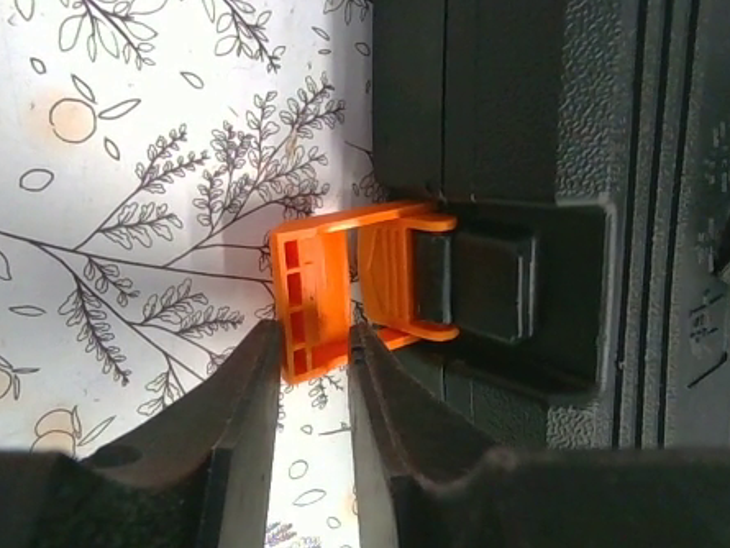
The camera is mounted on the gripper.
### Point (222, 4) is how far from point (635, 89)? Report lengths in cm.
9.0

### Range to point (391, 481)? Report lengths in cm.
6.3

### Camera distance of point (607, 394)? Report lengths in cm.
14.6

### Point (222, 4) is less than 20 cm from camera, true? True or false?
true

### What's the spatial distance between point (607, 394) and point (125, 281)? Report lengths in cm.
10.9

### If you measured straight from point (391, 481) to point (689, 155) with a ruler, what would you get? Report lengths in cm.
12.9

